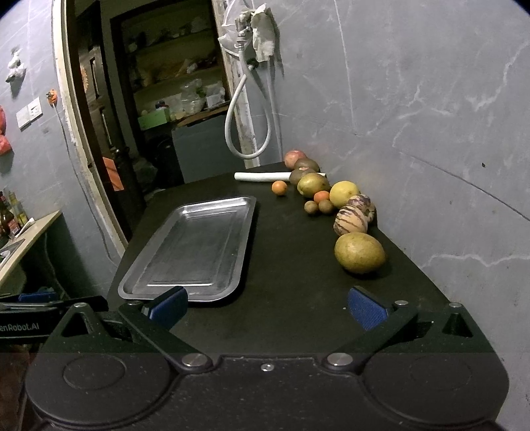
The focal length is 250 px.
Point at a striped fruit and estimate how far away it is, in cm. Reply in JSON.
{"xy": [350, 220], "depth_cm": 35.1}
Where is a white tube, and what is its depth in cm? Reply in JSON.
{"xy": [262, 176], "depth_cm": 63.2}
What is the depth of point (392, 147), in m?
0.305
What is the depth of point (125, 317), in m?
0.074
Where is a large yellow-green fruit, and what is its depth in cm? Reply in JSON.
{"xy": [359, 253], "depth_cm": 28.8}
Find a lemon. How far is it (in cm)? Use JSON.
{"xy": [344, 194], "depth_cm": 42.4}
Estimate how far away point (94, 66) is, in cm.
112.7
